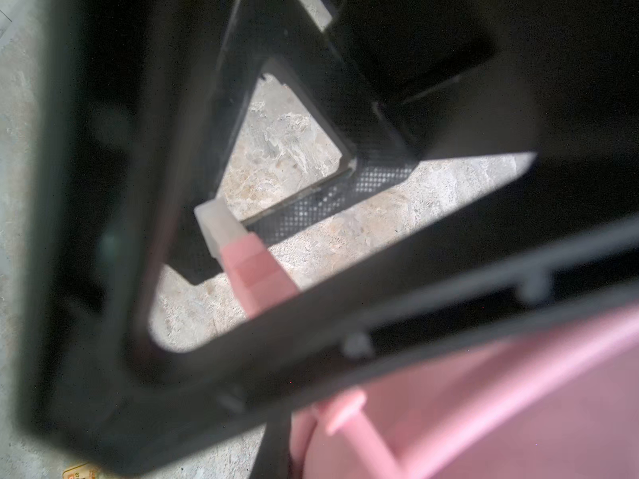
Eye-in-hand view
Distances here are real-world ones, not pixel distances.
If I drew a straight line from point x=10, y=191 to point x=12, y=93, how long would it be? 10.5 centimeters
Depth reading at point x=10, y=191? 24.7 centimeters
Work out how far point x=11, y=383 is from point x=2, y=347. 3.3 centimeters
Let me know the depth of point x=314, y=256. 27.1 centimeters
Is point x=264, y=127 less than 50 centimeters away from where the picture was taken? Yep
